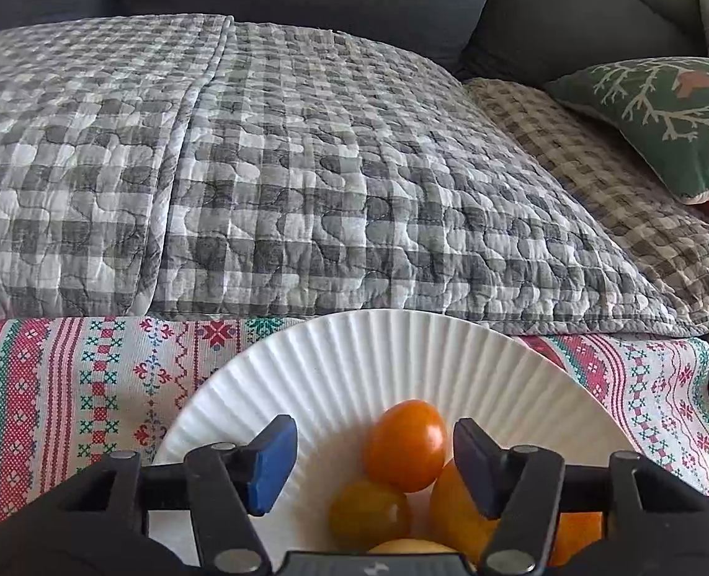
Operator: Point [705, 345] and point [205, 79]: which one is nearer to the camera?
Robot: Point [705, 345] is closest.
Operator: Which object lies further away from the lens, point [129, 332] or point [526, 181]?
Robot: Point [526, 181] is the farther one.
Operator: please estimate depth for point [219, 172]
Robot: I'd estimate 9.7 inches.
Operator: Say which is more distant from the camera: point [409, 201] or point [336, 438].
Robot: Probably point [409, 201].
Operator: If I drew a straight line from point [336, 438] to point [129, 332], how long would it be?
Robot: 4.4 inches or so.
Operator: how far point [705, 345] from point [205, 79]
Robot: 17.2 inches or so.
